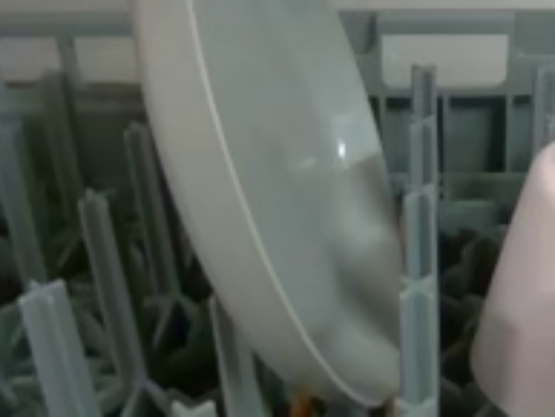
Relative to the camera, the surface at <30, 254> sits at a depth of 0.41 meters.
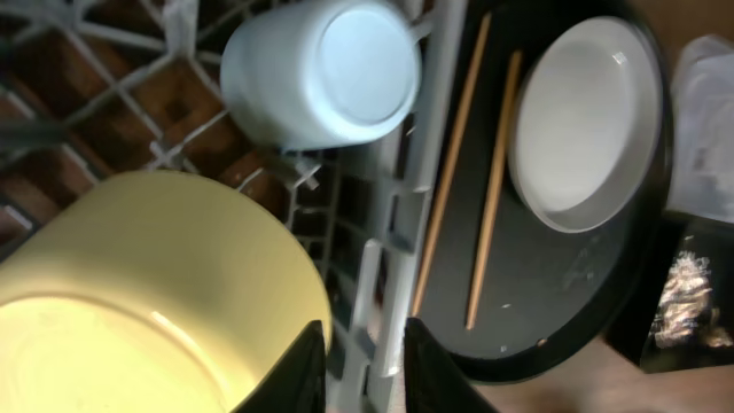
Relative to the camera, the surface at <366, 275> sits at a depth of 0.21 meters.
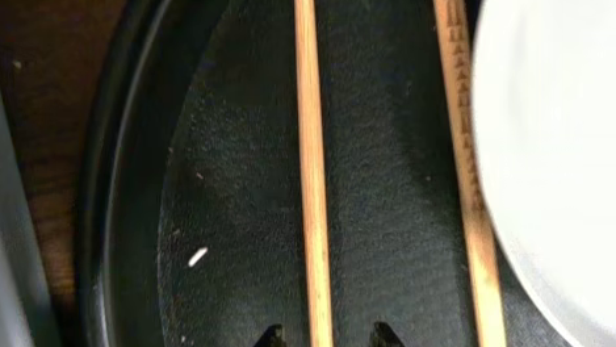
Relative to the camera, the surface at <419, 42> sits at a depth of 0.13 meters.
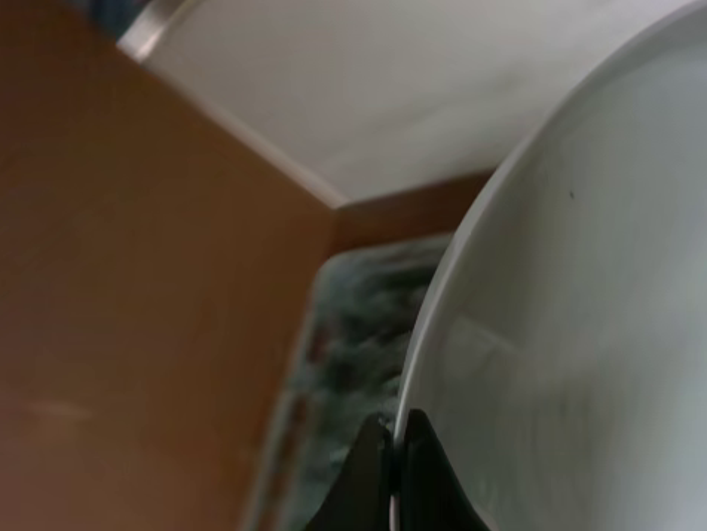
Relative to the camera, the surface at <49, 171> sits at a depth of 0.57 meters.
